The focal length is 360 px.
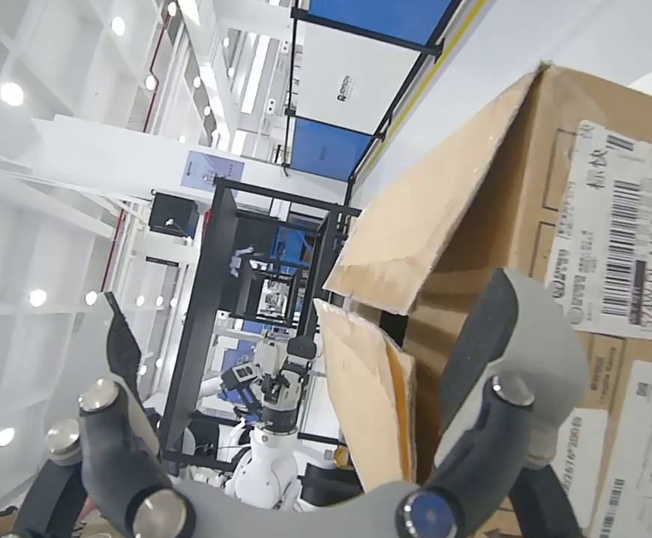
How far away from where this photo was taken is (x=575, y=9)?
1.258 metres

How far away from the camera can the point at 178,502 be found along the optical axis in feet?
0.202

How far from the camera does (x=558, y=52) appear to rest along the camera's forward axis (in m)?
1.329

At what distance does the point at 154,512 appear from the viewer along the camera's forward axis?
0.061 meters

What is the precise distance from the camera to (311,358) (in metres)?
0.643

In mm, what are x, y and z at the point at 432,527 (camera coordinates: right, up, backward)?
(17, -44, -61)

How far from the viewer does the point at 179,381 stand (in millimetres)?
953

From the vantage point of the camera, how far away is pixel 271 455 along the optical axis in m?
0.584

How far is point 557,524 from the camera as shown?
0.077 meters

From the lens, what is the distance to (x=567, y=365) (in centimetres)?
8.1

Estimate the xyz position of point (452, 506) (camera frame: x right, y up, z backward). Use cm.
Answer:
(2.1, -4.1, -6.3)

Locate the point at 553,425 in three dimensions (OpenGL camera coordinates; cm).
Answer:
(5.0, -3.5, -8.1)
